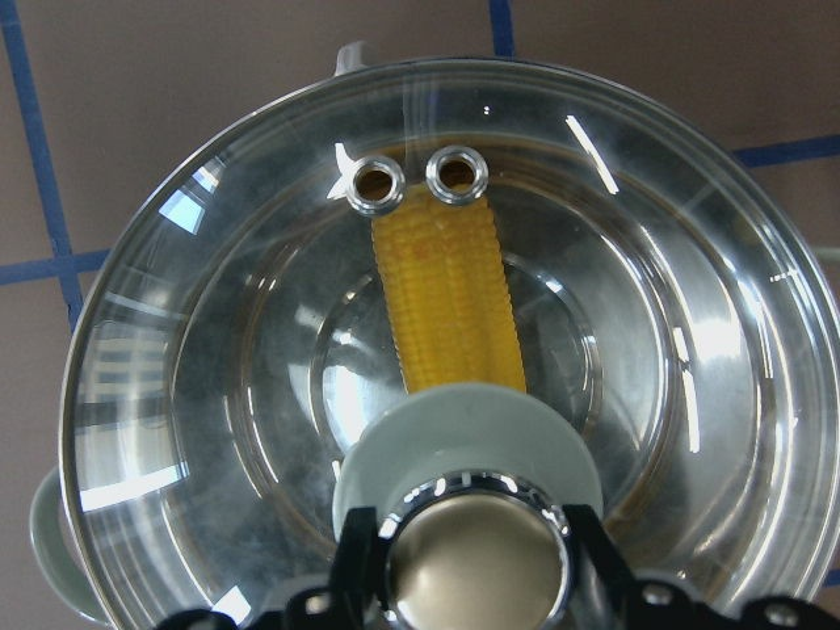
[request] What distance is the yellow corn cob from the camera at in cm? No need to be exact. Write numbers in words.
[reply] Twenty-two centimetres
